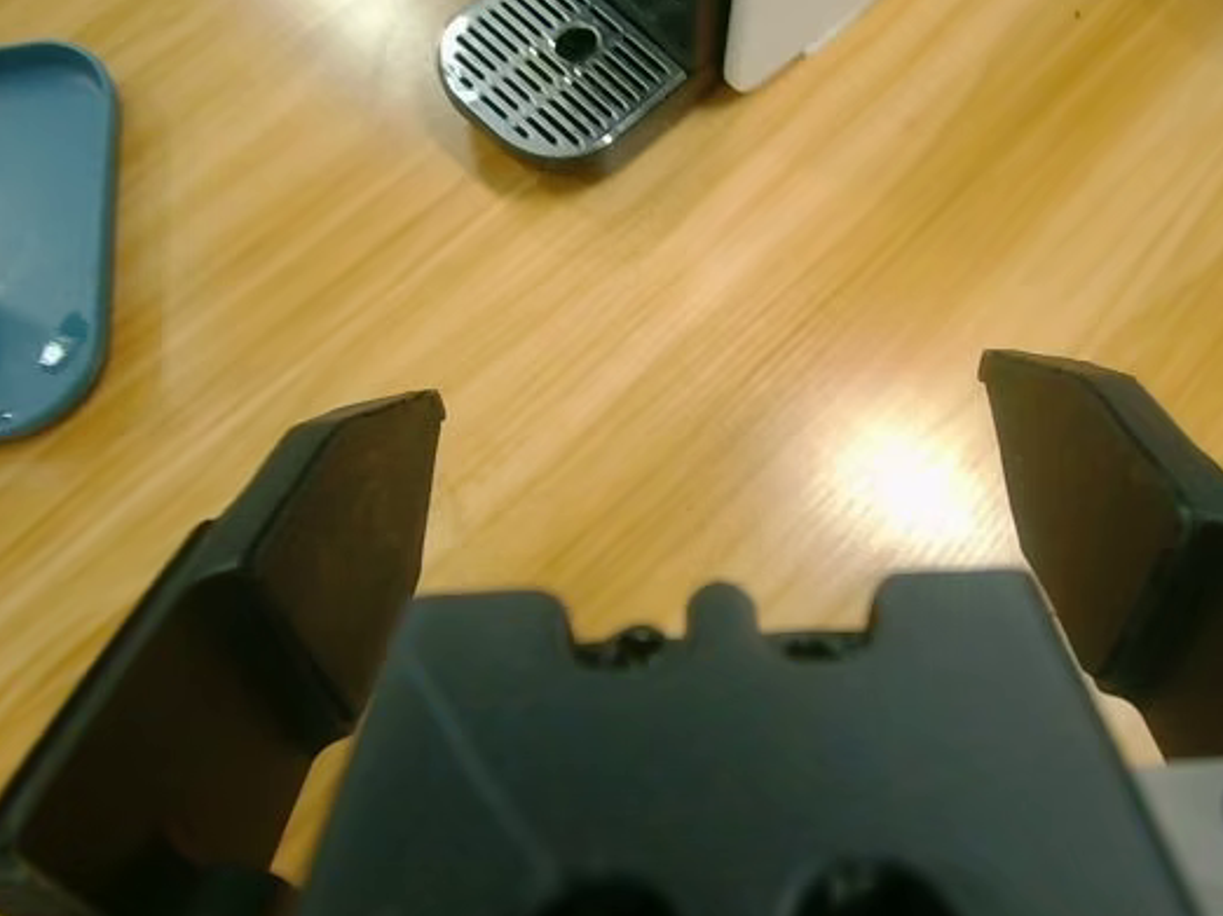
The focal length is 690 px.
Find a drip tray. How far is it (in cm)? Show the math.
Location: (542, 64)
Endpoints: (473, 5), (632, 139)
Span in the image = sqrt((632 - 473)^2 + (139 - 5)^2) = 208 px
Real span: about 8.5 cm
Depth = focal length * real span / span in the image = 690 * 8.5 / 208 = 28.2 cm
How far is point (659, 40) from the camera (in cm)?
27.9
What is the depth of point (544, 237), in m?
0.284
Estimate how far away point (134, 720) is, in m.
0.062
